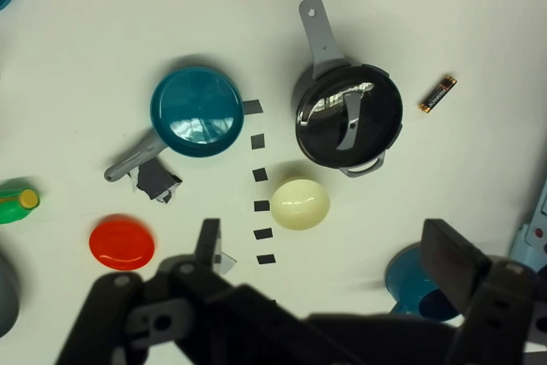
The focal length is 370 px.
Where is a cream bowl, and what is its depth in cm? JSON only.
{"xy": [300, 203], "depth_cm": 52.0}
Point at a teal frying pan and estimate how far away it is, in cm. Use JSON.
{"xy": [197, 109], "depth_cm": 47.0}
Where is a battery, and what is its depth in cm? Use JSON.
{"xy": [437, 93], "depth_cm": 45.6}
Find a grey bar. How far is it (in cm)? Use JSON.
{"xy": [352, 109], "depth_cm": 38.0}
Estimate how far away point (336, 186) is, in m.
0.533
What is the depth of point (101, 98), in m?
0.463
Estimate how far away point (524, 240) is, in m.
0.566
